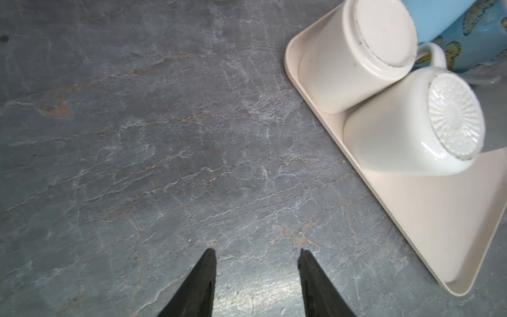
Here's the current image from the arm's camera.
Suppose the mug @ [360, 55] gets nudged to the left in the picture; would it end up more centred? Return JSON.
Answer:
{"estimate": "yes"}
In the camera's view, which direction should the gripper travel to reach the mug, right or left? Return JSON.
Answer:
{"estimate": "right"}
